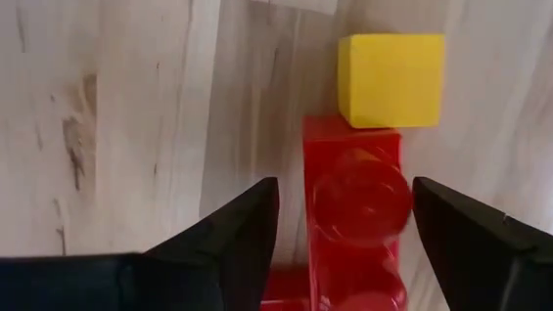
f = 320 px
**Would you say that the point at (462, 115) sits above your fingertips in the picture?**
yes

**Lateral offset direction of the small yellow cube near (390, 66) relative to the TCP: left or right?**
right

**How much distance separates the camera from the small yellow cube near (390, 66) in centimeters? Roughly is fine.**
approx. 10 centimeters

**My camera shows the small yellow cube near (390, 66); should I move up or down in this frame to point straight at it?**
up

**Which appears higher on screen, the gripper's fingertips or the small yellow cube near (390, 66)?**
the small yellow cube near (390, 66)

